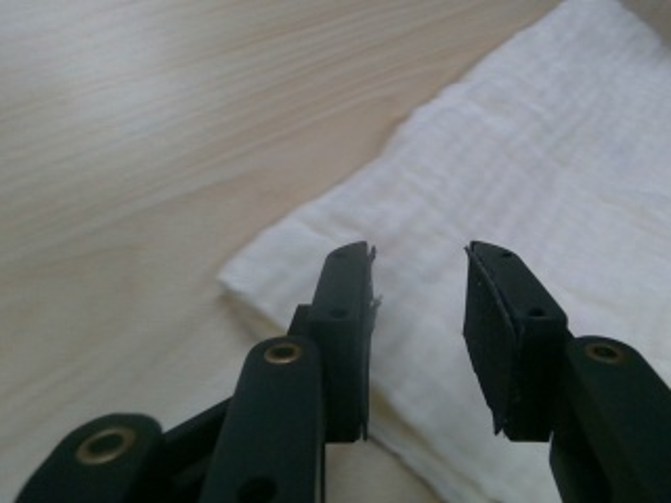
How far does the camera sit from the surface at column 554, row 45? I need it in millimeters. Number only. 250
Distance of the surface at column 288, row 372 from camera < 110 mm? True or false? True.
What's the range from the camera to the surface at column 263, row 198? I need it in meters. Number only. 0.162
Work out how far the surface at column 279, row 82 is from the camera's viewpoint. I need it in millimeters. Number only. 197
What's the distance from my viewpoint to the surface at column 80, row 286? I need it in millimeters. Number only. 137
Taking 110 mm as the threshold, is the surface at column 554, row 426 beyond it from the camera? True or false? False.
